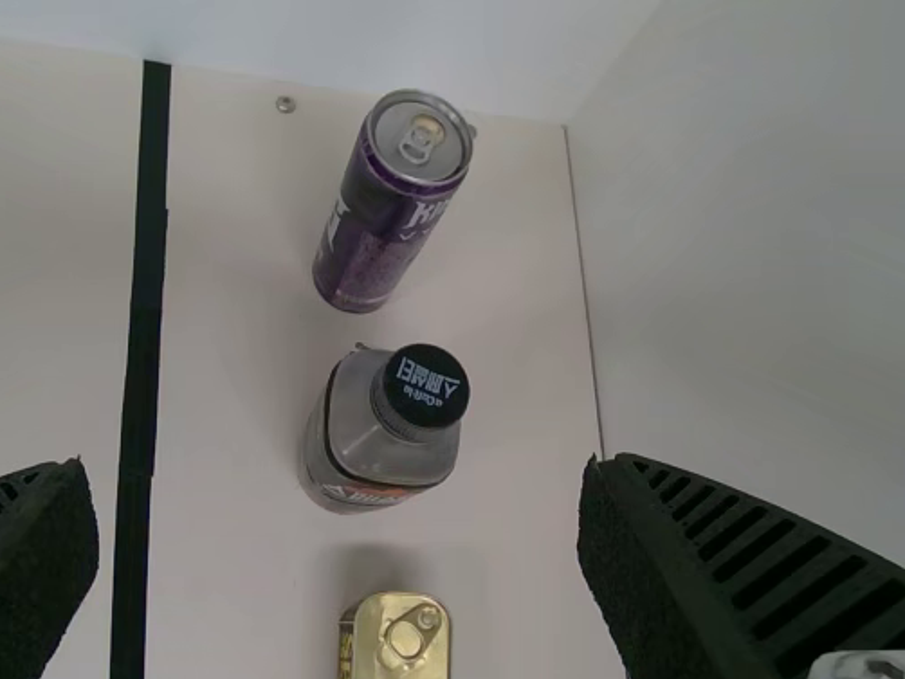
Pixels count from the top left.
1. How far is the can at pixel <410, 161> away from the bottle at pixel <381, 442>? Report lengths in cm.
about 13.9cm
2. Ignore everything else; how wide is the can at pixel <410, 161>? Report lengths in cm.
about 5.4cm
3. Estimate the distance from the camera to the bottle. Report lengths in cm.
about 31.7cm
4. At what distance from the camera does the can at pixel <410, 161> appear? Report lengths in cm.
about 34.3cm
